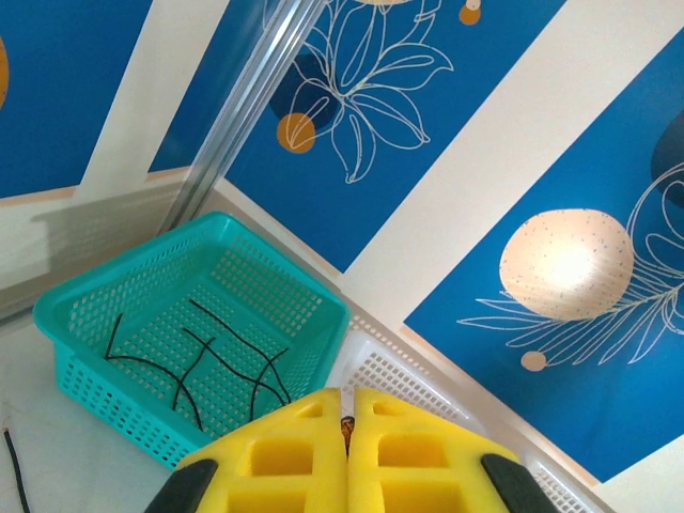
<question>Tell me the distance from the viewpoint to the teal basket at pixel (65, 321). (in m) Format: JSON</question>
<answer>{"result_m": 0.37}</answer>
<question>Measure the straight-line distance from the teal basket at pixel (65, 321) to the spot at pixel (96, 142). (in m) Format: JSON</question>
<answer>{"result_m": 0.19}</answer>
<question>The spot at pixel (293, 104) closer than the spot at pixel (37, 216)? Format: JSON</question>
<answer>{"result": false}</answer>
<question>What's the distance from my viewpoint to the spot at pixel (60, 150) (m)? Format: JSON</question>
<answer>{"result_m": 0.40}</answer>
<question>Could you figure out which of the spot at pixel (52, 417) and the spot at pixel (332, 433) is farther away? Format: JSON</question>
<answer>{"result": "spot at pixel (52, 417)"}</answer>
<question>Depth estimate for the spot at pixel (87, 176), please. (in m) Format: JSON</question>
<answer>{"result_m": 0.46}</answer>
<question>Depth to the spot at pixel (96, 142), please. (in m) Format: JSON</question>
<answer>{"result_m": 0.43}</answer>
